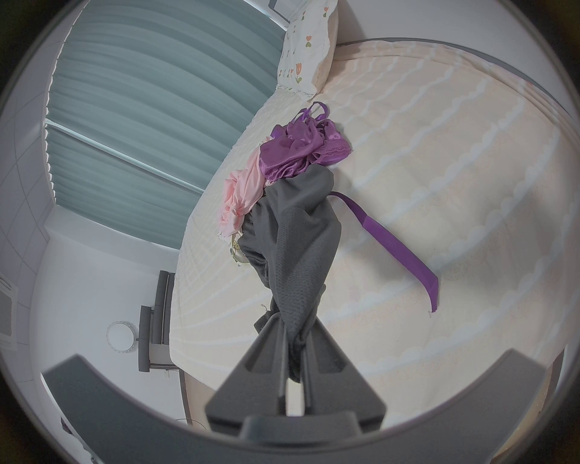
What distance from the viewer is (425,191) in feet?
0.495

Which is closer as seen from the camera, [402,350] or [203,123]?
[402,350]

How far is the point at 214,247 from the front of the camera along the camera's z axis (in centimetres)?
61.8

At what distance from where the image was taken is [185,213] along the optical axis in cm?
196.1

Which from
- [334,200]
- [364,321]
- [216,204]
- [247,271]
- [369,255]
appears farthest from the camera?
[216,204]

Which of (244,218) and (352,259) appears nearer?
(352,259)

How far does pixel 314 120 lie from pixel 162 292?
297.7 cm

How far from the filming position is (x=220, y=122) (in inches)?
46.66

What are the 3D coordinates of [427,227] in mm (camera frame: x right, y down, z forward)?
(156, -6, 141)

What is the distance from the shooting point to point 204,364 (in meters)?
0.419

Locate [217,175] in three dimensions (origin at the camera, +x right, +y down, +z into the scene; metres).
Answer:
(-0.548, -0.436, 1.096)

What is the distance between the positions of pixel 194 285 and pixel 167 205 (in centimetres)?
170.3

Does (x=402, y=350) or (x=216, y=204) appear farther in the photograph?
(x=216, y=204)

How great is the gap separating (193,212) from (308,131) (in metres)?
1.554

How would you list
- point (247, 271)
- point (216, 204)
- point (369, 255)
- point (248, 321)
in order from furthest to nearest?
point (216, 204) > point (247, 271) > point (248, 321) > point (369, 255)

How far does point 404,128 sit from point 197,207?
60.84 inches

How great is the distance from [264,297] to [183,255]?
1252 millimetres

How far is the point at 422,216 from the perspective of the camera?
148mm

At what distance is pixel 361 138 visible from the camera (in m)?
0.246

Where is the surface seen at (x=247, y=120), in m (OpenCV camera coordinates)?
(-0.389, -1.036, 1.234)

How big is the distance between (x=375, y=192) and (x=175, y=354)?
55.38 inches

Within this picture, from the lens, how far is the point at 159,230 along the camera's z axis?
2.083m

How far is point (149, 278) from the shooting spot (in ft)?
6.772
